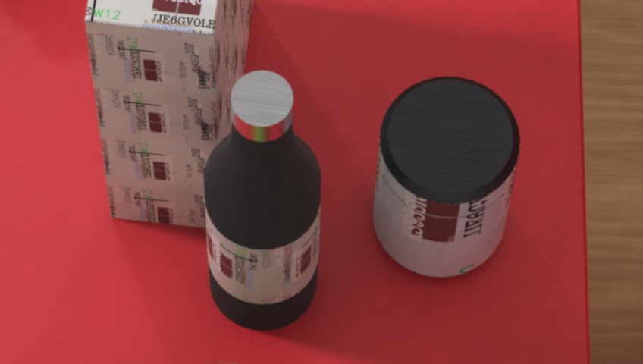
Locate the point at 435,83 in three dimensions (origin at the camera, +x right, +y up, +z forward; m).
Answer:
(0.060, 0.052, 1.453)

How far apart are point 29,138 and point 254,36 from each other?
0.14 meters

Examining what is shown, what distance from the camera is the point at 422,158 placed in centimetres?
143.5

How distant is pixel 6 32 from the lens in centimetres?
158.4

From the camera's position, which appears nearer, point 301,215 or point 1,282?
point 301,215

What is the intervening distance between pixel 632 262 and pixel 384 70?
2.893 feet

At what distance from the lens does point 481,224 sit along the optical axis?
4.809ft

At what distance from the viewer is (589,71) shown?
8.180 ft

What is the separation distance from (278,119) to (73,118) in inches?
11.08

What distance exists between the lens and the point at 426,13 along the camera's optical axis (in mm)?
1594

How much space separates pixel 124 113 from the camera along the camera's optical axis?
141.0 centimetres

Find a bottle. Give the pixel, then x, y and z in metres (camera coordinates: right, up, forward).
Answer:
(262, 209), at (-0.029, -0.014, 1.373)

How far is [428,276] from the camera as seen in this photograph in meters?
1.52

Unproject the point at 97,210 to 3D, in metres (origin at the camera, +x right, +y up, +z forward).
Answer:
(-0.126, -0.016, 1.539)

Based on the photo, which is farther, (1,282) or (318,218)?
(1,282)

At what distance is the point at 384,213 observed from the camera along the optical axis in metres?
1.49

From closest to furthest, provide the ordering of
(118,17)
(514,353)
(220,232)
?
(118,17)
(220,232)
(514,353)

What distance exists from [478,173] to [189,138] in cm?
15.2
